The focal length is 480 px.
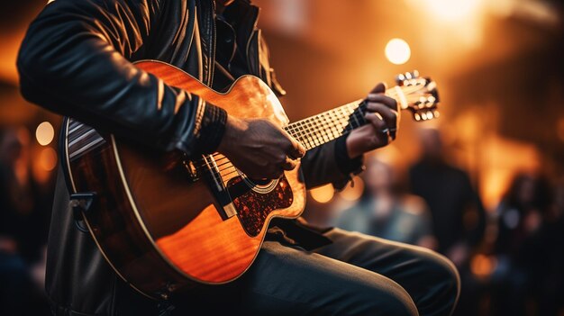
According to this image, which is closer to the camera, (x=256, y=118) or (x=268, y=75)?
(x=256, y=118)

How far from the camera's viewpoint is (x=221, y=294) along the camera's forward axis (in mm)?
1342

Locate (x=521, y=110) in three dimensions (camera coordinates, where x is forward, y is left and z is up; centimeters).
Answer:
(1097, -549, 110)

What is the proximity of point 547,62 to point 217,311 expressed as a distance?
454 inches

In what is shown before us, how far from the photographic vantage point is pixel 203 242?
1264mm

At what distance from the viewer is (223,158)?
1438 mm

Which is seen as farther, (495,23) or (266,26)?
(495,23)

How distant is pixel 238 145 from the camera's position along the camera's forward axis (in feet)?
4.30

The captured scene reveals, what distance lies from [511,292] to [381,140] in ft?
13.9

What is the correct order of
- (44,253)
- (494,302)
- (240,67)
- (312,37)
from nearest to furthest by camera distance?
(240,67)
(44,253)
(494,302)
(312,37)

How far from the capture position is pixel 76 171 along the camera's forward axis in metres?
1.25

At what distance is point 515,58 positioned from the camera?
415 inches

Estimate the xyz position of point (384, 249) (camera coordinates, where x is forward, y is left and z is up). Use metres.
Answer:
(1.85, -0.40, -0.36)

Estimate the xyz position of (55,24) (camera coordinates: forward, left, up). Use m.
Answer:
(1.14, 0.54, 0.32)

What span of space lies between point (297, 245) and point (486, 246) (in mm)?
4742

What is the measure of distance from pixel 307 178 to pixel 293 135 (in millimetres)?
344

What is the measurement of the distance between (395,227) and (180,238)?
3611mm

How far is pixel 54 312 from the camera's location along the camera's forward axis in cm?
146

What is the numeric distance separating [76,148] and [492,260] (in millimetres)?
5491

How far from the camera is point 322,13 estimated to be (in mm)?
7609

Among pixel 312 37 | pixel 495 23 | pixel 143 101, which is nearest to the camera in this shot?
pixel 143 101

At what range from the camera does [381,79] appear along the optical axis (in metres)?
9.77

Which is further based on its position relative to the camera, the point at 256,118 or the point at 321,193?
the point at 321,193
